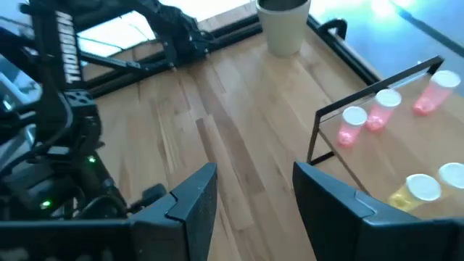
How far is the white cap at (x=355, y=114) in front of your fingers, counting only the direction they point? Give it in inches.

7 inches.

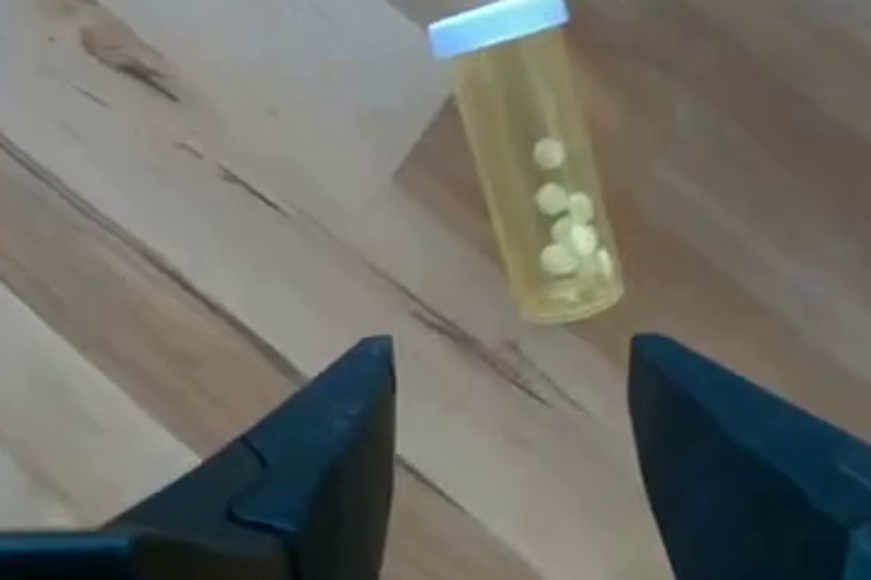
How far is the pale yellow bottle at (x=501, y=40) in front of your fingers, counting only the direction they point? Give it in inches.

3 inches.

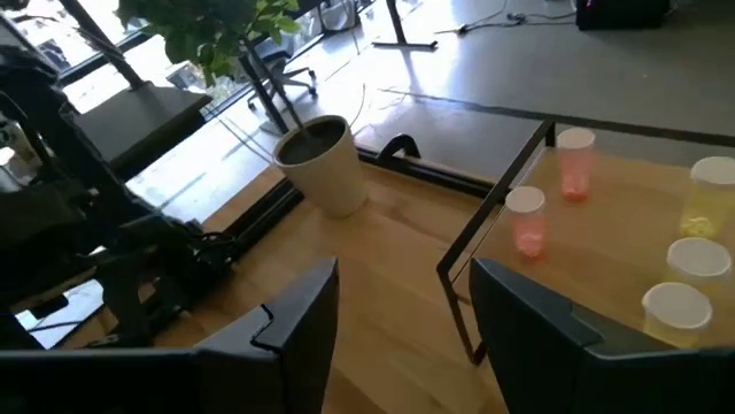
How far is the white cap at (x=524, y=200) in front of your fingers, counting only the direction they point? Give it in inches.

6 inches.

